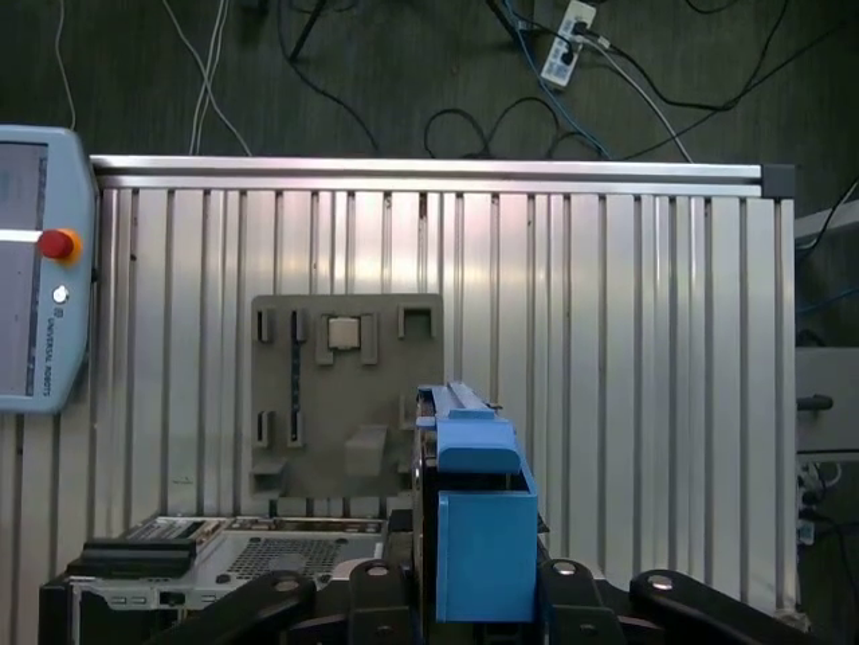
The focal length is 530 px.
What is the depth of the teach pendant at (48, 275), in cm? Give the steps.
Real size ≈ 29.6 cm
Edges: (48, 126), (48, 413)
Size in pixels = 413 - 126 = 287 px
Distance from the camera = focal length · real size / size in pixels = 530 · 29.6 / 287 = 54.7 cm
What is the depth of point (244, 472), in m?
0.58
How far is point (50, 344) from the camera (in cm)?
54.1
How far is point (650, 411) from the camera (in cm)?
58.5
